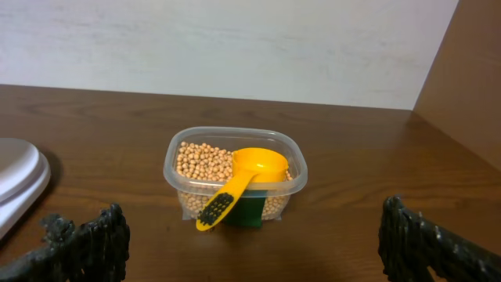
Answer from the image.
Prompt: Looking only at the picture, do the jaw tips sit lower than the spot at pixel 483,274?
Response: no

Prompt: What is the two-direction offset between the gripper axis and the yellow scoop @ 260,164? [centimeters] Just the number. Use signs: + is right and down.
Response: [1.3, 8.2]

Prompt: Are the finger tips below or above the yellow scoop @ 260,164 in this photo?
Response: below

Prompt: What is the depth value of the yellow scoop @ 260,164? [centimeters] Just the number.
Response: 30.4

